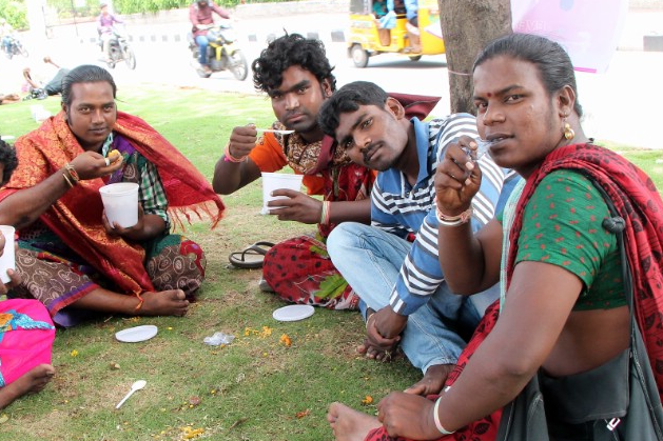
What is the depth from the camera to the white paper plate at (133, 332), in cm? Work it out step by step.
Edges: (114, 337), (158, 331)
Physical size parallel to the image plane ~ 19.7 cm
Size in pixels = sqrt((158 - 114)**2 + (337 - 331)**2) = 44 px
Focal length ~ 780 px
Depth = focal length * physical size / size in pixels = 780 * 19.7 / 44 = 349.2 cm
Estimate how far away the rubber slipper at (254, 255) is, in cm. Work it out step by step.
Edges: (230, 263), (275, 243)
Physical size parallel to the image plane ~ 27.4 cm
Size in pixels = sqrt((275 - 230)**2 + (263 - 243)**2) = 49 px
Depth = focal length * physical size / size in pixels = 780 * 27.4 / 49 = 436.2 cm
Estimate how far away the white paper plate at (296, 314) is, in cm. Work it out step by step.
Edges: (272, 313), (314, 313)
Physical size parallel to the image plane ~ 18.8 cm
Size in pixels = 314 - 272 = 42 px
Depth = focal length * physical size / size in pixels = 780 * 18.8 / 42 = 349.1 cm
